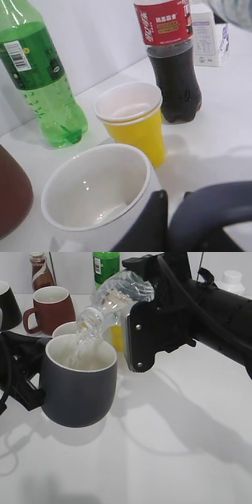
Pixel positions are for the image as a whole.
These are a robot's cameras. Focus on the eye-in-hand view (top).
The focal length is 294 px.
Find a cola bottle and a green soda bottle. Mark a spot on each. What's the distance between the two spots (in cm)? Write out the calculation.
Cola bottle: at (171, 60), depth ~ 35.9 cm
Green soda bottle: at (36, 72), depth ~ 34.3 cm
Gap across the image ~ 15.7 cm
Depth gap = 35.9 - 34.3 = 1.6 cm
Total distance = sqrt(gap across the image**2 + depth gap**2) = sqrt(15.7**2 + 1.6**2) = 15.8 cm
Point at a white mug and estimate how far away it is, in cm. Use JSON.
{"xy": [93, 189], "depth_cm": 25.9}
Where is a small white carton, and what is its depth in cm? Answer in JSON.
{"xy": [208, 41], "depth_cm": 50.8}
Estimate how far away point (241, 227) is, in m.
0.262
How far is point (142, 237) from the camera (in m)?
0.083
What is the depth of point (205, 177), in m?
0.319
